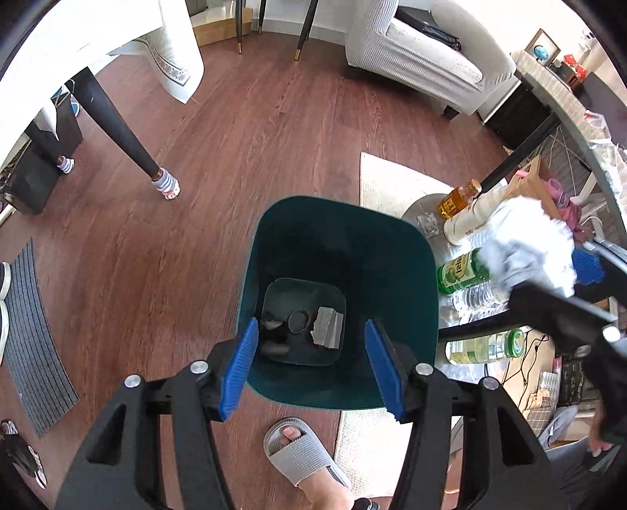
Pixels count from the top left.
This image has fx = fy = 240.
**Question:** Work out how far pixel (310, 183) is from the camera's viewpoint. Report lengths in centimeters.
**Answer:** I'd estimate 62.3 cm.

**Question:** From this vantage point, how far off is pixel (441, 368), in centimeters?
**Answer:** 38.8 cm from the camera.

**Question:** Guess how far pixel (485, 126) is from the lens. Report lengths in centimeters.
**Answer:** Estimated at 112.4 cm.

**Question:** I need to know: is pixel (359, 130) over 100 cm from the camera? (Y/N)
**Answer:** N

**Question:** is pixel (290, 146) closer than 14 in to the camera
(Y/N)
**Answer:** N

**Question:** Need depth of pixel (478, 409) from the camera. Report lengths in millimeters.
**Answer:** Its depth is about 52 mm.

